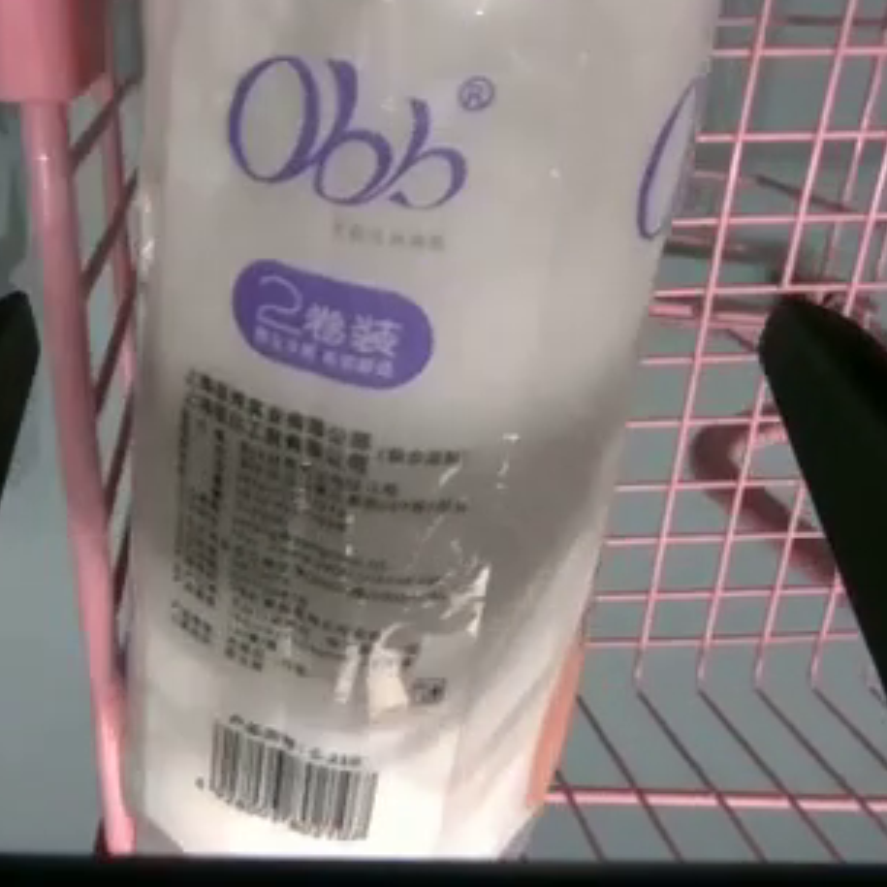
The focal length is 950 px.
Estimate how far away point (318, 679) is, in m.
0.130
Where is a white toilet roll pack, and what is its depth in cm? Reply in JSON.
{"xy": [370, 303], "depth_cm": 10.9}
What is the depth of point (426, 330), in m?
0.109
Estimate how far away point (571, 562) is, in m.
0.132
